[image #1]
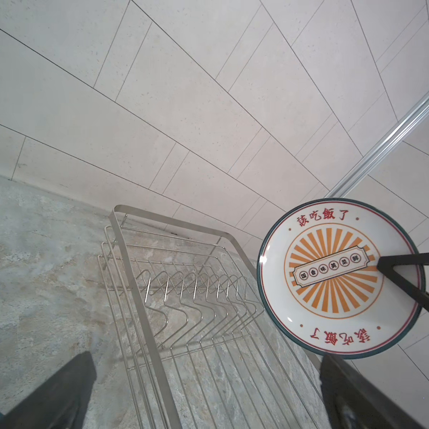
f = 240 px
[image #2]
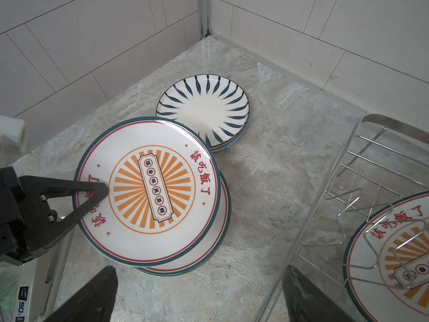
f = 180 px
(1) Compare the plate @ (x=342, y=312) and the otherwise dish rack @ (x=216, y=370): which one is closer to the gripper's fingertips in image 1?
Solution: The plate.
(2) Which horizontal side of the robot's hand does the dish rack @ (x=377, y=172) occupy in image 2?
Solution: Right.
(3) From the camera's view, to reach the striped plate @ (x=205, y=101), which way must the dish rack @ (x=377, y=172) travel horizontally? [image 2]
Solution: Left.
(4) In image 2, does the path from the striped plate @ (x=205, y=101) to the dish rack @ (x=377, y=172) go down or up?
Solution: Down.
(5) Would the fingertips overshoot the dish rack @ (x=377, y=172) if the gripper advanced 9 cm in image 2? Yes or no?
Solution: No.
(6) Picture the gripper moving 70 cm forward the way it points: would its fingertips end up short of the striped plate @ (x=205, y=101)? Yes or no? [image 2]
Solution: No.
